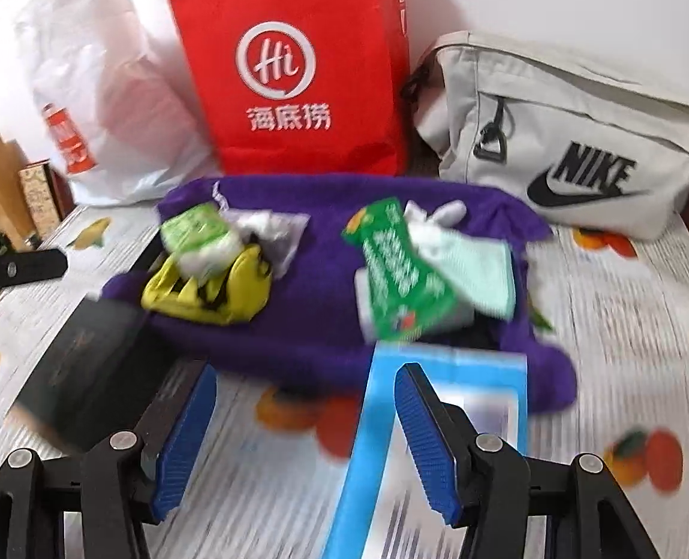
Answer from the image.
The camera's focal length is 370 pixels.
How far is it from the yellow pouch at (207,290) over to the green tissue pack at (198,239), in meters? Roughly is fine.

roughly 0.04 meters

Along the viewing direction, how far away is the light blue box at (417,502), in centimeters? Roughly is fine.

Approximately 14 centimeters.

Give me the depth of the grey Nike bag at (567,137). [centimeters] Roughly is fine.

28 centimeters from the camera.

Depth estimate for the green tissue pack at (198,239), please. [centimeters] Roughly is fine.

It's roughly 28 centimeters from the lens.

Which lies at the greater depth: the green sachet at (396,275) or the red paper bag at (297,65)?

The red paper bag is deeper.

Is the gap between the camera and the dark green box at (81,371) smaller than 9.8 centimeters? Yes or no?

No

